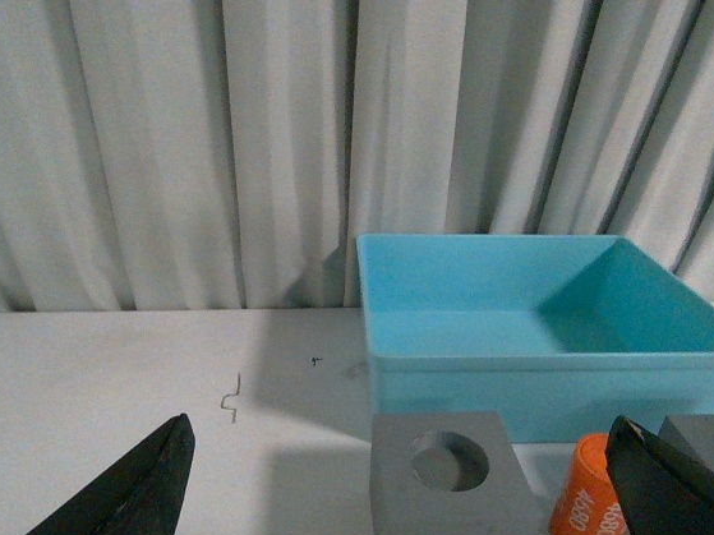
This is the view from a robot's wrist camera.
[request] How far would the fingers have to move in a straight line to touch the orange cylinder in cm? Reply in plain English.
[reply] It's 30 cm.
